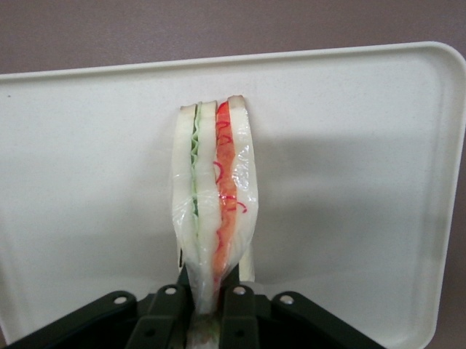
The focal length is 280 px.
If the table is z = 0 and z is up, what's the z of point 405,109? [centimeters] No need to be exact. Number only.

0

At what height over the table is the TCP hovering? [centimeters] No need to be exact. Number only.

7

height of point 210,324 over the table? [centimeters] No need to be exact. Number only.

12

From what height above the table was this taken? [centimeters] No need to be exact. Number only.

21

